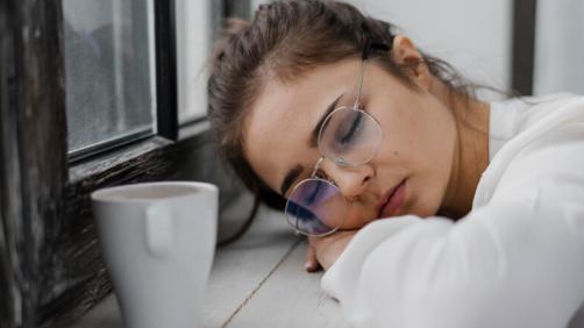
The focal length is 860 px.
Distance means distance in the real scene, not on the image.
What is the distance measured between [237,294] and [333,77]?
0.31 metres

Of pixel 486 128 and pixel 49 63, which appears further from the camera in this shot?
pixel 486 128

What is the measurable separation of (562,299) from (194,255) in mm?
279

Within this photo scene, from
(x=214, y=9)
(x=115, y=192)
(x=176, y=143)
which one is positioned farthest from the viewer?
(x=214, y=9)

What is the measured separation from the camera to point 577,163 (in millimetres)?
760

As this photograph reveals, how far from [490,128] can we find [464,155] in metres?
0.05

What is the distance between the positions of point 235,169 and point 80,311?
453 mm

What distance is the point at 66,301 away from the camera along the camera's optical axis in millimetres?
755

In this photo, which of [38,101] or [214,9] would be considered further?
[214,9]

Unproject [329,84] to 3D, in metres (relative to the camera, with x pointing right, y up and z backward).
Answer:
(0.04, 0.09, -1.03)

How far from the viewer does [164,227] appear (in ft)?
2.11

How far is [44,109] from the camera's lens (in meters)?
0.63

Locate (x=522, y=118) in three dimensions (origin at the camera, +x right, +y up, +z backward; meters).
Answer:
(0.29, 0.06, -1.07)

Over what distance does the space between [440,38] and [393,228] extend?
123 centimetres

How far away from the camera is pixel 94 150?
90 centimetres

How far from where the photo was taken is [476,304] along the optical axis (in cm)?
60

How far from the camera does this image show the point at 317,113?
3.29 ft

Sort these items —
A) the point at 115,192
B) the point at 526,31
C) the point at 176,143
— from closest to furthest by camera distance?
1. the point at 115,192
2. the point at 176,143
3. the point at 526,31

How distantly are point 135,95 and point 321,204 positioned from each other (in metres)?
0.27

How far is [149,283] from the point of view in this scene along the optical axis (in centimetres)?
67

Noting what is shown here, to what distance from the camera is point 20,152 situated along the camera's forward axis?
58cm

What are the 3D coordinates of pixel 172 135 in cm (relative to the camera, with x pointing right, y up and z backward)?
(-15, 4, -113)

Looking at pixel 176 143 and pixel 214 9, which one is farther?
pixel 214 9
